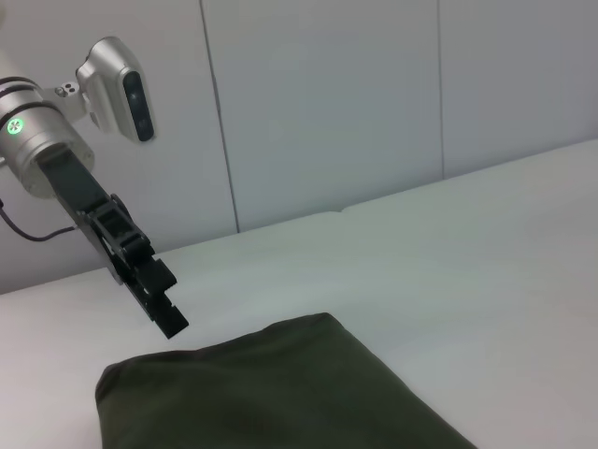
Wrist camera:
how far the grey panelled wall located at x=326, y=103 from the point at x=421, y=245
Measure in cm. approximately 30.2 centimetres
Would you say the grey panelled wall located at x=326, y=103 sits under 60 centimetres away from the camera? no
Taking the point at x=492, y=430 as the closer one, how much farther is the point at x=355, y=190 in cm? approximately 57.7 centimetres
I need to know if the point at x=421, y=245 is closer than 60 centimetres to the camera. no
